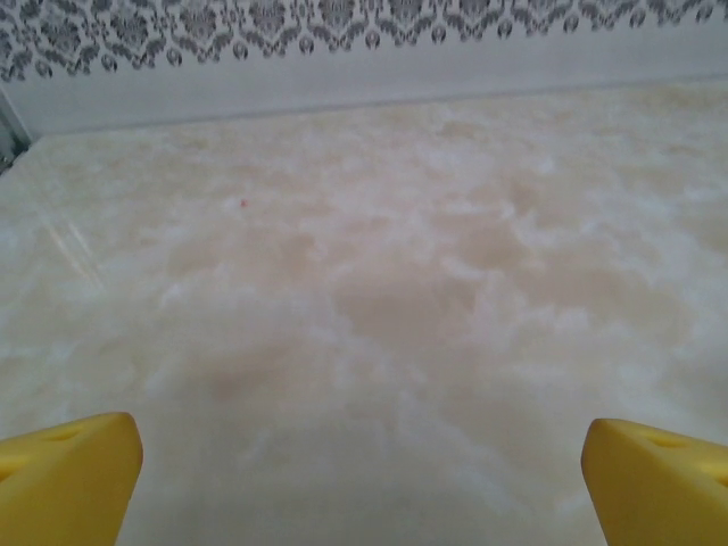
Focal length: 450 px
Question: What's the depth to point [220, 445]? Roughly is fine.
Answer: 18 cm.

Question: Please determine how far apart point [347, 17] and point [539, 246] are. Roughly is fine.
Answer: 27 cm.

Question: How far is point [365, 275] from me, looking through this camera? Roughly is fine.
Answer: 24 cm.

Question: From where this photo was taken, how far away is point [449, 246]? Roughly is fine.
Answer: 26 cm.

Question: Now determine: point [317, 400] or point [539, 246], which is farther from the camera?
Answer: Point [539, 246].

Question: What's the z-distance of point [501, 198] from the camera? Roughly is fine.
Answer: 29 cm.

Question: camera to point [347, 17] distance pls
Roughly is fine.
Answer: 39 cm.

